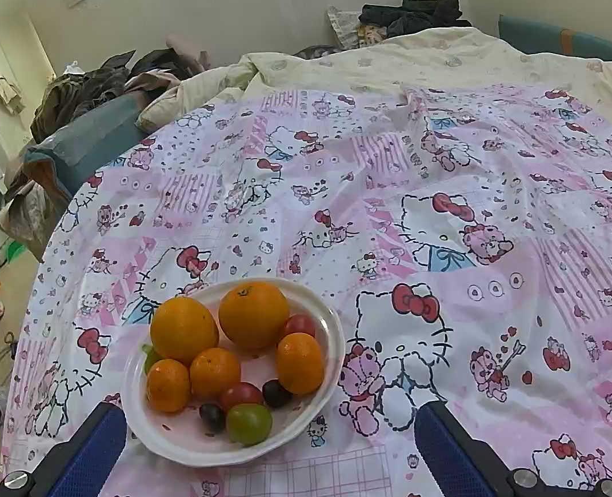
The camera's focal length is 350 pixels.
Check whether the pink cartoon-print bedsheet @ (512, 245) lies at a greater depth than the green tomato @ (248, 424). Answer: yes
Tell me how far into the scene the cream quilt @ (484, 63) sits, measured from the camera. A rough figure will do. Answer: It's about 90 cm away.
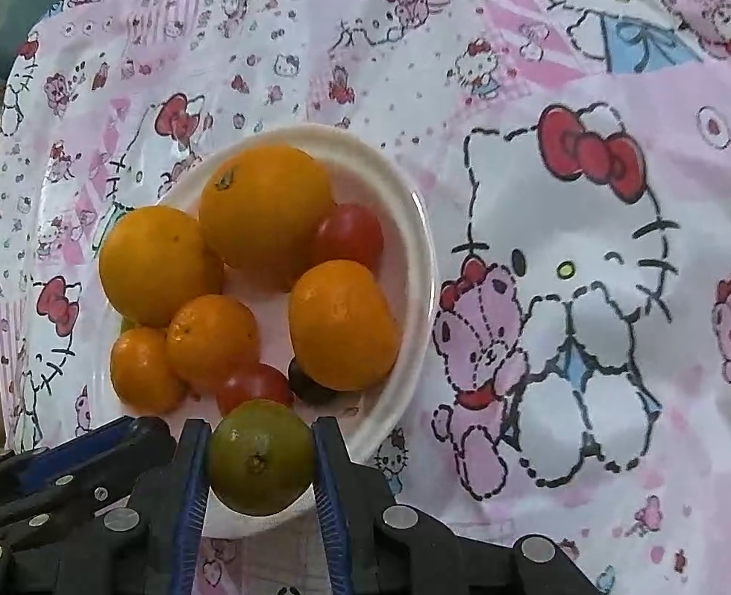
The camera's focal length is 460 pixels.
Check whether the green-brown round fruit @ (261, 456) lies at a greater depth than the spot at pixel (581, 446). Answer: no
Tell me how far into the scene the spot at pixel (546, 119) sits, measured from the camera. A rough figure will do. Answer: It's about 16 cm away.
